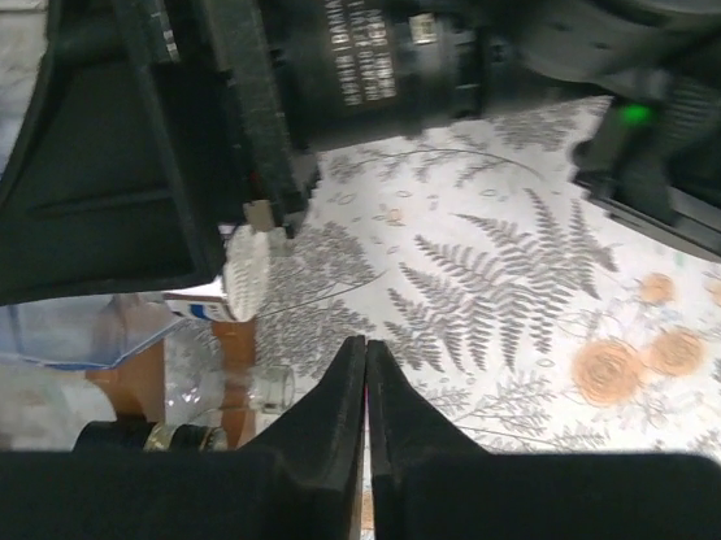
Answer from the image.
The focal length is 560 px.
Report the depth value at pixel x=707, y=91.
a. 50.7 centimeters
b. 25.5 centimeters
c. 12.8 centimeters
c. 12.8 centimeters
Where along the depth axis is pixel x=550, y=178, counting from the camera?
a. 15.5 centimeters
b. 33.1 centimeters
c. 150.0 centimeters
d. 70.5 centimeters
b. 33.1 centimeters
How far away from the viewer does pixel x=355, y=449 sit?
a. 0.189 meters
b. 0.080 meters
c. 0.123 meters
b. 0.080 meters
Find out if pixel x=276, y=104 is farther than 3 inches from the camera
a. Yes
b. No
a. Yes
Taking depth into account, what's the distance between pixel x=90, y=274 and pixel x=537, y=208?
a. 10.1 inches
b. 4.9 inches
a. 10.1 inches
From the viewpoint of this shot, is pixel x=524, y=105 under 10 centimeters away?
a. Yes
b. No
b. No
